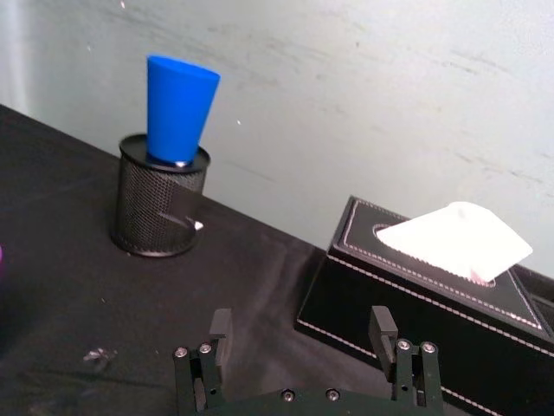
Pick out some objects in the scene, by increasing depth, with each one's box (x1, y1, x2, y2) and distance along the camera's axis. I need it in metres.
- black leather tissue box: [295, 198, 554, 416], 0.251 m
- blue plastic cup: [147, 55, 221, 164], 0.277 m
- black mesh pen holder: [112, 134, 210, 257], 0.306 m

